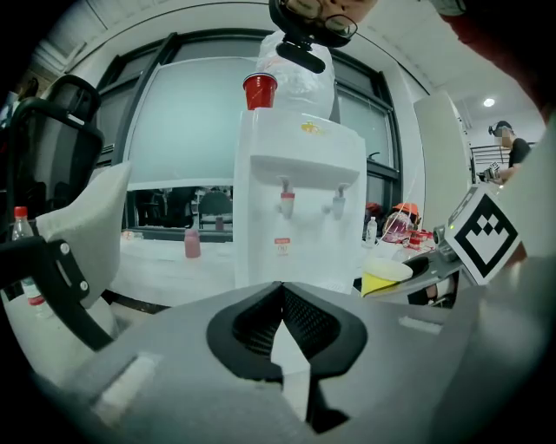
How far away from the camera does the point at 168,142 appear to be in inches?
28.08

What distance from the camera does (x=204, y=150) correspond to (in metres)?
0.790

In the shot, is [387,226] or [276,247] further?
[387,226]

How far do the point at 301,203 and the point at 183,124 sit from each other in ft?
3.624

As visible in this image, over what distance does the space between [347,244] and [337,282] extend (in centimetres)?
10.9

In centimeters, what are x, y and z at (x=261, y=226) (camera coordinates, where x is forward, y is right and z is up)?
(26.4, -3.7, -1.6)

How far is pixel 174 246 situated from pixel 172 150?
0.689 metres

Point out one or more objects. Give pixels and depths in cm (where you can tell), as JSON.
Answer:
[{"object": "grey tap", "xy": [338, 200], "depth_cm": 24.9}, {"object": "white water dispenser", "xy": [299, 233]}, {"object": "red tap", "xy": [286, 200], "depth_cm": 22.4}, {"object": "red cup", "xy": [258, 89]}]

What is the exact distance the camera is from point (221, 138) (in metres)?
0.800

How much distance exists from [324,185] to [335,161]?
58 millimetres

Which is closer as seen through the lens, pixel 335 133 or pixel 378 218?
pixel 335 133

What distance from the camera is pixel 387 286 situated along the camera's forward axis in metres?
0.122

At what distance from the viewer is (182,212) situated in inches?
40.52

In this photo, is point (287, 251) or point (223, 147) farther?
point (223, 147)

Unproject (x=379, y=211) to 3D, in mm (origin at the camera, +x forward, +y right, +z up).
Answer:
(1293, 1135, 89)

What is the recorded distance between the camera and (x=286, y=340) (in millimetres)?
294

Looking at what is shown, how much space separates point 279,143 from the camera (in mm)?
221

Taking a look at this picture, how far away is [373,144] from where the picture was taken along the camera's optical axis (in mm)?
1041
